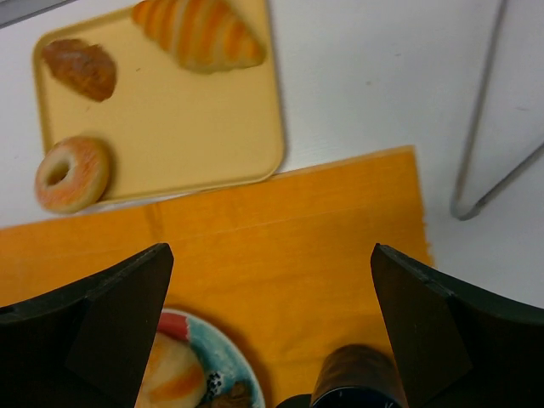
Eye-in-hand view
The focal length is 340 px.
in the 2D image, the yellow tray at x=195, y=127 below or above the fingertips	Above
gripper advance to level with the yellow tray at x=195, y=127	228 mm
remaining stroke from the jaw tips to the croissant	255 mm
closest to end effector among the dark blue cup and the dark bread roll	The dark blue cup
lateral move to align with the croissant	Left 69 mm
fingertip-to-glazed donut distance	324 mm
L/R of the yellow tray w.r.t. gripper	Left
